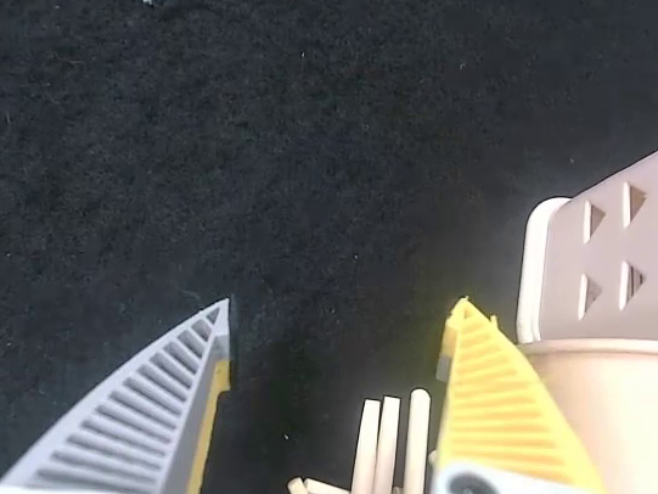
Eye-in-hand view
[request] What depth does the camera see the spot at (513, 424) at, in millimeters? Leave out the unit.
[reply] 95
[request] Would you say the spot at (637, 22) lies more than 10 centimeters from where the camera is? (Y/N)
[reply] Y
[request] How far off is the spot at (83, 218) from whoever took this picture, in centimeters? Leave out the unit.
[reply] 16.2
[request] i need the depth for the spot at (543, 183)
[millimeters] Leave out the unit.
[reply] 219
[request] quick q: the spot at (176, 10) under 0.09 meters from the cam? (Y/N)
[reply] N
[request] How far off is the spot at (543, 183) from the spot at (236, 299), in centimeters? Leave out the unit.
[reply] 12.8
